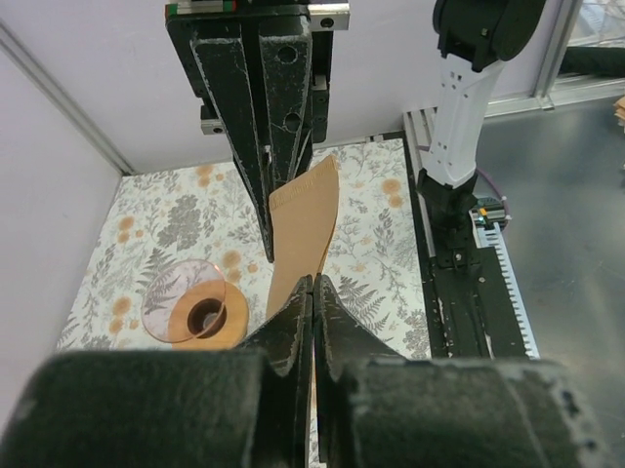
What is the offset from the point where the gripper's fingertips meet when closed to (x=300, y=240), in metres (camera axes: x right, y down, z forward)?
(-0.006, -0.017, 0.029)

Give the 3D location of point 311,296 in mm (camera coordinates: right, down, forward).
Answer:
(-2, 20, 121)

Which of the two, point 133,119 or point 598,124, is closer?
point 598,124

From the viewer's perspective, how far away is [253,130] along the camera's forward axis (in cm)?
18.6

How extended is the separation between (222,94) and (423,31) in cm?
69.1

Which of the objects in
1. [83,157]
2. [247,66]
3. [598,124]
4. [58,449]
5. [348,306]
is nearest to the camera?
[58,449]

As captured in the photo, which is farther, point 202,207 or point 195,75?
point 202,207

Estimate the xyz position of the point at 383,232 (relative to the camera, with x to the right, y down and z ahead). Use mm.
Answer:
(124, -5, 731)

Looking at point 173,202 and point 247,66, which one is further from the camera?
point 173,202

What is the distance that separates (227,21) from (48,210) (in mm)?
808

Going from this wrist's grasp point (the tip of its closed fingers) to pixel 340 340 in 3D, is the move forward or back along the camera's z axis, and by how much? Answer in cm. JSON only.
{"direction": "back", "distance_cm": 6.5}

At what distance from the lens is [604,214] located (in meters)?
0.66

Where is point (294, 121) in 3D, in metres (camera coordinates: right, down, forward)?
(-0.012, -0.056, 0.187)

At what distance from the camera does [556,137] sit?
30.06 inches

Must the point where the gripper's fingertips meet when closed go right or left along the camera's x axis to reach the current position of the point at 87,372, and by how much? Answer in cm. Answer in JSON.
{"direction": "left", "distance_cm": 1.8}

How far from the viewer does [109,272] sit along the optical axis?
81.8 centimetres

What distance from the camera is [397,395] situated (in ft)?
0.10

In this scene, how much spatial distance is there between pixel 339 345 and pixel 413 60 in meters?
0.82

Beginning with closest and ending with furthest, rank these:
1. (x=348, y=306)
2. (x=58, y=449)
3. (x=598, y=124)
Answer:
(x=58, y=449)
(x=348, y=306)
(x=598, y=124)

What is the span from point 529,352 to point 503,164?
0.38 m

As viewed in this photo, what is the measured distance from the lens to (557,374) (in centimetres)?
3.3

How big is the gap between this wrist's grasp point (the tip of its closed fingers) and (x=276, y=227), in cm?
5.6

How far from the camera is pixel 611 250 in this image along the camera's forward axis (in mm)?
619

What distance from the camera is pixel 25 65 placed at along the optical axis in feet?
2.46

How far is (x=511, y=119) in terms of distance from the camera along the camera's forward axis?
815 millimetres

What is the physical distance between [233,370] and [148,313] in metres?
0.79

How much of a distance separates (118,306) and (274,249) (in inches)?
27.47
